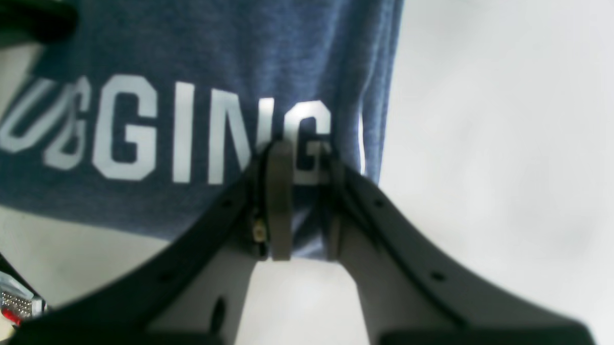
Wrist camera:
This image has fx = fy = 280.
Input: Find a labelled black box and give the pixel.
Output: The camera can't see the labelled black box from here.
Input: Work out how far the T-shirt at (223, 55) is from the camera's viewpoint. Answer in a sentence.
Output: From where the picture was taken, the T-shirt at (223, 55) is about 12 cm away.
Input: Depth to the spot at pixel (376, 34), please. Answer in a sentence.
Output: Along the camera's viewing axis, the spot at pixel (376, 34) is 11 cm out.
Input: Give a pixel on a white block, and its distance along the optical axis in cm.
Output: I can't tell, because I don't see any white block.
